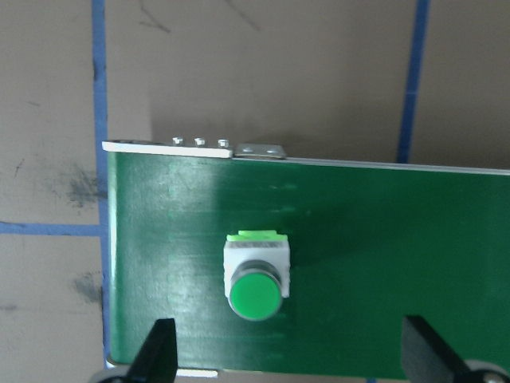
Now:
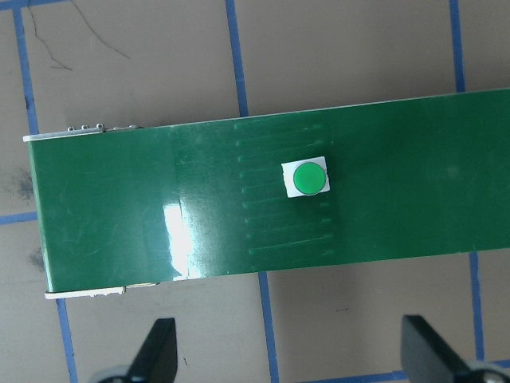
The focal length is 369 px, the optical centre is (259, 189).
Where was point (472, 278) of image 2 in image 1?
out of view
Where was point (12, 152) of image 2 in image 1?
[64, 139]
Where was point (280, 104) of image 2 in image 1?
[460, 137]
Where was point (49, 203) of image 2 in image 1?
[130, 246]
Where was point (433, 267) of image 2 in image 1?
out of view
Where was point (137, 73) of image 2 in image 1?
[266, 56]
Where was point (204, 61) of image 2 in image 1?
[367, 57]
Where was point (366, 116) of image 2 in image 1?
out of view
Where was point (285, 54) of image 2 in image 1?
[485, 68]
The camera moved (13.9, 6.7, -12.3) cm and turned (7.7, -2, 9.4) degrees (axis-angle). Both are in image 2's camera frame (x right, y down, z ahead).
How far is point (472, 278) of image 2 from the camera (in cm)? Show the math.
Same point in image 1: out of view, so can't triangulate
Estimated depth ≈ 41.8 cm
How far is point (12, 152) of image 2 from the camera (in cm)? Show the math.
Same point in image 1: (64, 139)
Lens distortion: small
Corrected for the turn = (64, 139) rotated by (-7.7, 2, -9.4) degrees = (79, 220)
Parallax in y = 220 − 152 = 68 px
Pixels from centre = 220 − 189 = 31 px
Depth = (focal length × move down − pixels from centre × move ahead) ÷ parallax = (369 × 6.7 − 31 × (-12.3)) ÷ 68 = (2472.3 − (-381.3)) ÷ 68 = 2853.6 ÷ 68 = 42.0 cm
